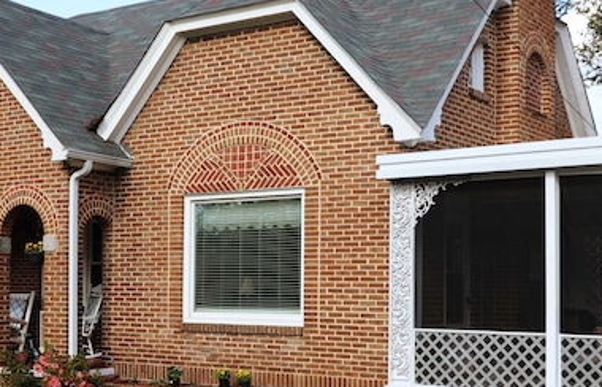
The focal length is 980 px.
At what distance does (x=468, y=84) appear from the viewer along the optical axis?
14.1m

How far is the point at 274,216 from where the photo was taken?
535 inches

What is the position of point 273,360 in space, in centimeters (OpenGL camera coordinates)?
(-38, -226, -1319)

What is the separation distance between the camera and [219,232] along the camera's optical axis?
1411 cm

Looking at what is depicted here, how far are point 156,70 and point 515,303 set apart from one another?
6386mm

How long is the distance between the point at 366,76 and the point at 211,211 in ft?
10.8

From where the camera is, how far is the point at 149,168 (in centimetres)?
1470

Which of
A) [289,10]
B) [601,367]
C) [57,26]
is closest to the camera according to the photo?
[601,367]

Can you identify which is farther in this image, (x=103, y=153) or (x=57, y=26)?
(x=57, y=26)

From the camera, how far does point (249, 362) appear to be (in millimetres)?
13398

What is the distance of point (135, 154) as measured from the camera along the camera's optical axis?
48.9 ft

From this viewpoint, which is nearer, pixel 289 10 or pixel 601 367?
pixel 601 367

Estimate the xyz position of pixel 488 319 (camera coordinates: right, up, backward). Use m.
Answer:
(2.79, -1.87, -14.57)

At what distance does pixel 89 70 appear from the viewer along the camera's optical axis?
55.7 feet

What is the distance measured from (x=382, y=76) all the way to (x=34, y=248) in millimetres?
7744

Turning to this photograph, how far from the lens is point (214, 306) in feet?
45.9

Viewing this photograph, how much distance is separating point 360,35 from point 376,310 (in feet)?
13.5

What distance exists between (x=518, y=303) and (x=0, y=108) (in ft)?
27.6

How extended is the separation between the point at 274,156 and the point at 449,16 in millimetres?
3254

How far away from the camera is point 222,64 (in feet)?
46.6

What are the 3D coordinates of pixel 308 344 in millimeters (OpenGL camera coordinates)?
(94, -1998, -12882)

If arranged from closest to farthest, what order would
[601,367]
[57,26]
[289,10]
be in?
1. [601,367]
2. [289,10]
3. [57,26]
